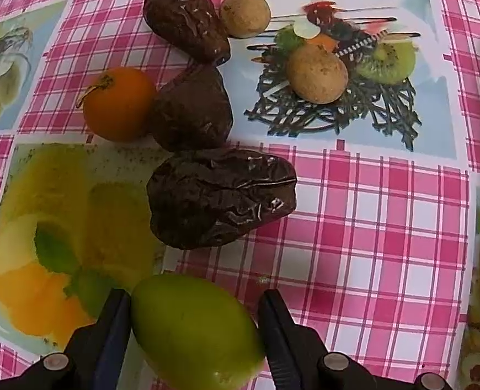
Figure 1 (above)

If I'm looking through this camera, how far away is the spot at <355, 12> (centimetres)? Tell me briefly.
The spot at <355, 12> sits about 15.7 centimetres away.
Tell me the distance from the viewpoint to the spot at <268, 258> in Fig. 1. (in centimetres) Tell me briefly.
It's roughly 13.3 centimetres from the lens.
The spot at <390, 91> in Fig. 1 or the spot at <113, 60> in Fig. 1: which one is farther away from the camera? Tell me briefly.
Farther: the spot at <113, 60> in Fig. 1
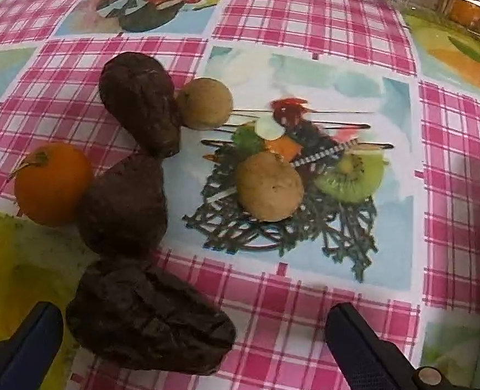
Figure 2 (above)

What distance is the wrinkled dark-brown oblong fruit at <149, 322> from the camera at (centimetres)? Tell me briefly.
The wrinkled dark-brown oblong fruit at <149, 322> sits about 9.5 centimetres away.
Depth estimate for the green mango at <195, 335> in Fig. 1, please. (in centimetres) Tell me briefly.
9.5 centimetres or so.
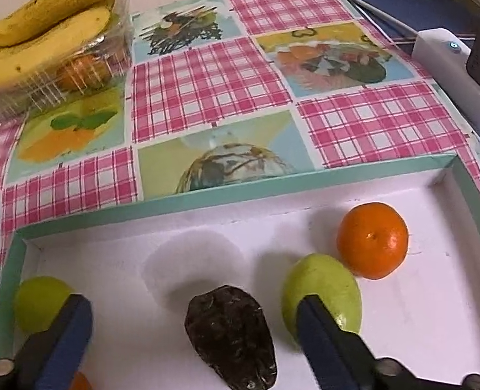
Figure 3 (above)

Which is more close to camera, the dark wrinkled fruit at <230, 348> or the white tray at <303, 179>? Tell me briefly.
Looks like the dark wrinkled fruit.
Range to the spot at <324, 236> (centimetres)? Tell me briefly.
I'd estimate 19.4 centimetres.
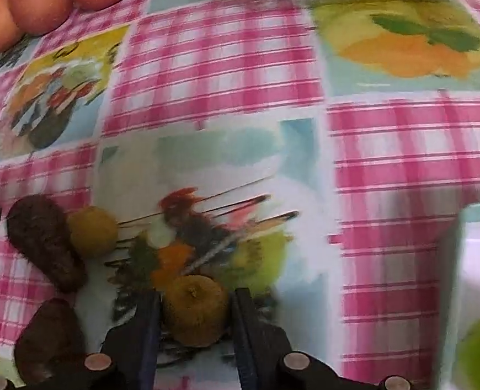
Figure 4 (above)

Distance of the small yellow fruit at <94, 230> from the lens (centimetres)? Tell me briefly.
About 14.0 centimetres from the camera.
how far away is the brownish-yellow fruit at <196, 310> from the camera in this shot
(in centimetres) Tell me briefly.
It's 11.2 centimetres away.
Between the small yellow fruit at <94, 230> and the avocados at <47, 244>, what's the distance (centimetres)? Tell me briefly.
Somewhere around 2.6 centimetres.
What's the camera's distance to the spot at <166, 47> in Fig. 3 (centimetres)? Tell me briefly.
Its depth is about 32.5 centimetres.
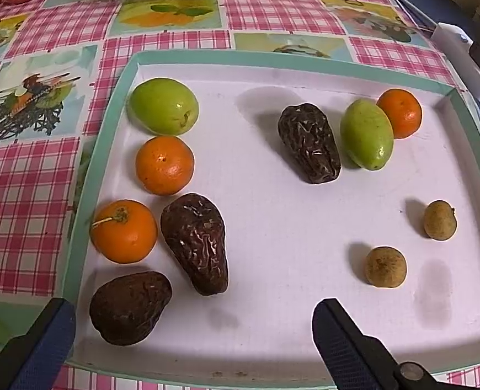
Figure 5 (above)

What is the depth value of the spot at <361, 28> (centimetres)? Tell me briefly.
I'd say 32.8 centimetres.
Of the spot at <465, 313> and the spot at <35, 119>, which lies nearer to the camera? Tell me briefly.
The spot at <465, 313> is the nearer one.
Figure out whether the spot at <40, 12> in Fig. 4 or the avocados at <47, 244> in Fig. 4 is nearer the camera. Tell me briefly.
The avocados at <47, 244> in Fig. 4 sits closer.
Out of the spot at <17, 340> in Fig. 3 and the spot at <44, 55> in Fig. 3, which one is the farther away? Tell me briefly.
The spot at <44, 55> in Fig. 3 sits farther back.
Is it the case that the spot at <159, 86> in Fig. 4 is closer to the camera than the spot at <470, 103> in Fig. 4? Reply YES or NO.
NO
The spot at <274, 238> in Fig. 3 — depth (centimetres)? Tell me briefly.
It's about 19.6 centimetres away.
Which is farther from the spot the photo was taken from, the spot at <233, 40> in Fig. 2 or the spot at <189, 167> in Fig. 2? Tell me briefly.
The spot at <233, 40> in Fig. 2 is more distant.
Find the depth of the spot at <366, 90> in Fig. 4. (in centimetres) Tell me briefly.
Its depth is about 15.1 centimetres.
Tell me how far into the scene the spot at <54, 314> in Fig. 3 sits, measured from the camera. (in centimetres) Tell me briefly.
14.6 centimetres.
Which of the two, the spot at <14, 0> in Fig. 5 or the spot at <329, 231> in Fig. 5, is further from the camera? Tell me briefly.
The spot at <14, 0> in Fig. 5 is the more distant one.
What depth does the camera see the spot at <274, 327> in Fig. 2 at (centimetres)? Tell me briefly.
Estimated at 11.8 centimetres.
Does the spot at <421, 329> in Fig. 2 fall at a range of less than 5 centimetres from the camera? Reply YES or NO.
NO
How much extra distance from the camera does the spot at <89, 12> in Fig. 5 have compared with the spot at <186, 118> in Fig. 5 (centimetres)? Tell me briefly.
Looks like 11.2 centimetres.
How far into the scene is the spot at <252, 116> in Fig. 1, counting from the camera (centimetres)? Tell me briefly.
Around 15.1 centimetres.
